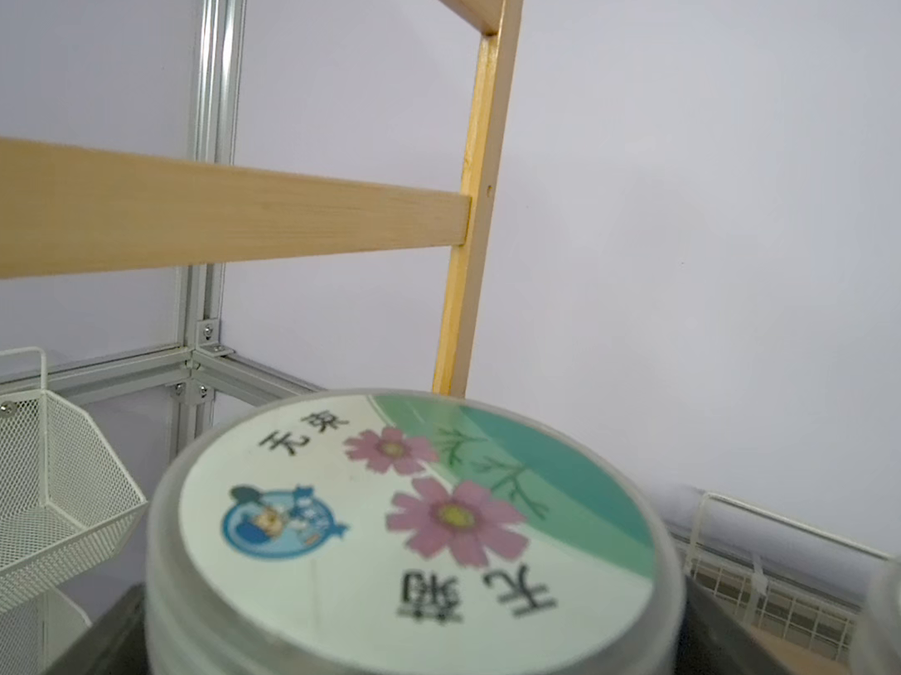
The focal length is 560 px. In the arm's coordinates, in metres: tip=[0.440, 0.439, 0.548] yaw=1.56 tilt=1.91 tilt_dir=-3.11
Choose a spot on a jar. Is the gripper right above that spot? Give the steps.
Jar: pixel (409, 521)
Spot straight below the gripper: (406, 609)
Offset right in the picture ≈ -0.002 m
Offset up in the picture ≈ -0.010 m, after correcting for the viewing angle (in raw pixels, the point is above the landing spot)
Picture right, in the arm's axes = (cos(yaw), sin(yaw)) = (cos(1.56), sin(1.56)) = (0.011, 1.000)
Picture up, in the arm's axes = (-sin(yaw), cos(yaw)) = (-1.000, 0.011)
Move = offset right × picture right + offset up × picture up = -0.002 × (0.011, 1.000) + (-0.010) × (-1.000, 0.011) = (0.010, -0.002) m
Goal = tip + move = (0.440, 0.439) + (0.010, -0.002) = (0.450, 0.437) m
Distance to move = √(0.010² + (-0.002)²) = 0.010 m
Lined up (within 0.02 m)? 0.010 < 0.02, so yes
